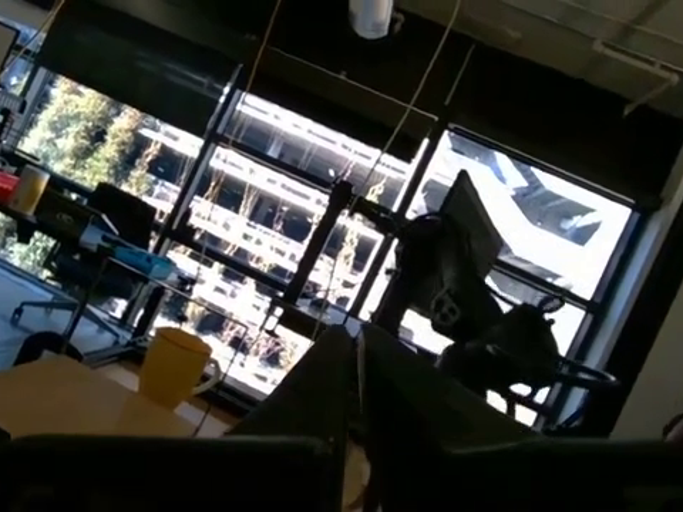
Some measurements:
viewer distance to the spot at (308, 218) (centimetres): 333.1
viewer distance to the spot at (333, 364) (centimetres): 8.2
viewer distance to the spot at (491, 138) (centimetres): 328.1
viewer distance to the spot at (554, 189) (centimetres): 336.8
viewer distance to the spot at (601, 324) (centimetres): 328.8
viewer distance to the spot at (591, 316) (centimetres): 336.4
